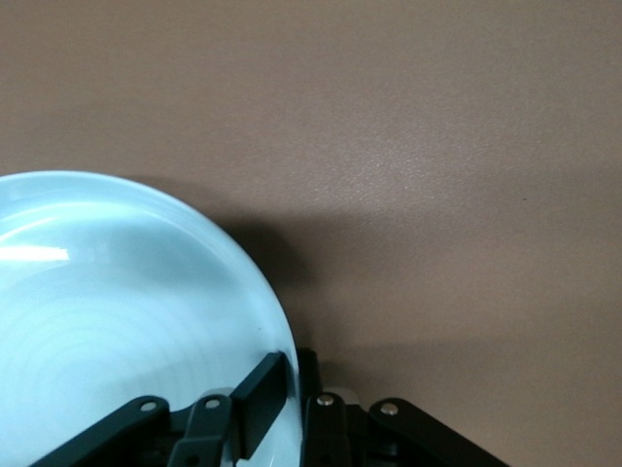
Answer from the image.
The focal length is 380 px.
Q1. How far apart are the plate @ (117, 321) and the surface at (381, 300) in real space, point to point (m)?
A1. 0.108 m or so.

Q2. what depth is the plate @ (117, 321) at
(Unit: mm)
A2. Roughly 151 mm from the viewpoint.

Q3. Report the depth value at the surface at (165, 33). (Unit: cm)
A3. 14.8 cm or so.

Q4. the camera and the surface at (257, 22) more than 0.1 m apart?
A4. yep

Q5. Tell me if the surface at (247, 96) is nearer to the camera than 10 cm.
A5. nope

